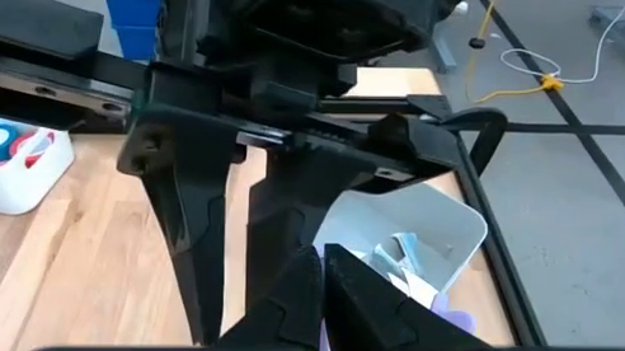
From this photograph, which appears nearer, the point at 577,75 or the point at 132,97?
the point at 132,97

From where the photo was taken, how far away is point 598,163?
1.878 metres

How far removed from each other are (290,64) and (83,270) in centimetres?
40.6

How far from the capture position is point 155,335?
0.387m

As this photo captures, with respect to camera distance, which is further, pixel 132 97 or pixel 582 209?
pixel 582 209

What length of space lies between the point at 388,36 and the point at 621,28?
3.227 meters

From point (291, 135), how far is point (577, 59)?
286.0 centimetres

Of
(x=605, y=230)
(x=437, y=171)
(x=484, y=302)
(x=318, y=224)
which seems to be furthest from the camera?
(x=605, y=230)

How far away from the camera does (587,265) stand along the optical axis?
4.903 ft

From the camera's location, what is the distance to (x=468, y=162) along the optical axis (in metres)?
0.565

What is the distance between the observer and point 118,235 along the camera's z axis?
0.464 m

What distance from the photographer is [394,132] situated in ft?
0.571

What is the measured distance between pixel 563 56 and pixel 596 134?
699 millimetres

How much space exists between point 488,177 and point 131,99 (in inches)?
71.45

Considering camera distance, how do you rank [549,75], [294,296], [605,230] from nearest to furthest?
[294,296] → [605,230] → [549,75]

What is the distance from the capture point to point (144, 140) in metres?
0.130

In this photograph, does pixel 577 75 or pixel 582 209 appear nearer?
pixel 582 209

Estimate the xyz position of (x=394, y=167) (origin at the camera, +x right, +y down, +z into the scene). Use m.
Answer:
(0.034, -0.003, 0.179)

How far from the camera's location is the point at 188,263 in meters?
0.130

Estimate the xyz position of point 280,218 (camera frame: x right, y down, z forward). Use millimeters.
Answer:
(-12, 16, 152)

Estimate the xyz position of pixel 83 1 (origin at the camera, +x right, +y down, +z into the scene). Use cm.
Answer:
(-154.0, -116.4, 267.0)

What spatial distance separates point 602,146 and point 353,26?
2.243 m

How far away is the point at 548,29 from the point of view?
2.731 meters
